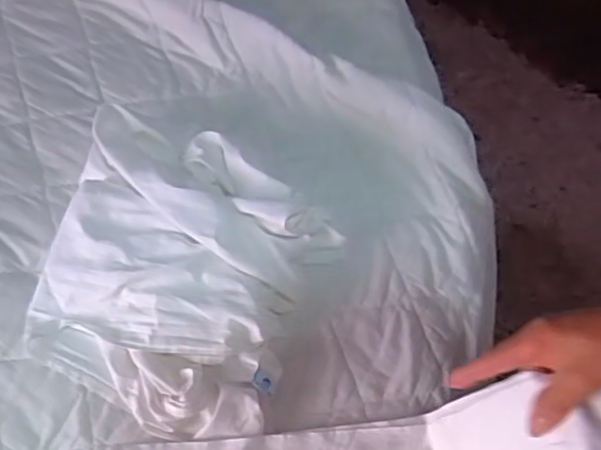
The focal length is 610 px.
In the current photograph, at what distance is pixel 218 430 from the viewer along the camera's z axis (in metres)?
0.587

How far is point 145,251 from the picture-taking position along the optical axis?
63.0 cm

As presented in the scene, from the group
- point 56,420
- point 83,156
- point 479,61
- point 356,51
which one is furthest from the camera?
point 479,61

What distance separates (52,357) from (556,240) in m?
1.060

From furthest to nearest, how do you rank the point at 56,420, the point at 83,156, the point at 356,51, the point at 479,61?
the point at 479,61, the point at 356,51, the point at 83,156, the point at 56,420

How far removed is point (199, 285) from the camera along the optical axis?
633 millimetres

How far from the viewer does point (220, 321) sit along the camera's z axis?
2.023 ft

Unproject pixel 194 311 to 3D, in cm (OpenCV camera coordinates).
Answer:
(-11.2, 9.0, 61.4)

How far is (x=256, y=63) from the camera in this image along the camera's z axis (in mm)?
816

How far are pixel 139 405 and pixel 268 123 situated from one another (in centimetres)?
39.2

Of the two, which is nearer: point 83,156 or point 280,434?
point 280,434

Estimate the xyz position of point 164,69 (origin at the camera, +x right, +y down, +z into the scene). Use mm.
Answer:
(-186, -203, 823)

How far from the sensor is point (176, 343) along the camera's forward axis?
2.000 ft

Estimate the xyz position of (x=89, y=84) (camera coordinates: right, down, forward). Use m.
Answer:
(-0.279, -0.182, 0.793)

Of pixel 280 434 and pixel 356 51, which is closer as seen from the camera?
pixel 280 434

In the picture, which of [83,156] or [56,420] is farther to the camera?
[83,156]

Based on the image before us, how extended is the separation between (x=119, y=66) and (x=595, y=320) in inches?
24.93

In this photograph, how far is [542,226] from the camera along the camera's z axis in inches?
53.00

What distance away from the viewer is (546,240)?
52.47 inches

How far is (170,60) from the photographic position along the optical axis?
830 millimetres

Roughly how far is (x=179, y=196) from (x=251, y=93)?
0.750 feet

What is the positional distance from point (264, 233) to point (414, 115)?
9.47 inches

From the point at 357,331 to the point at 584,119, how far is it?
38.91 inches
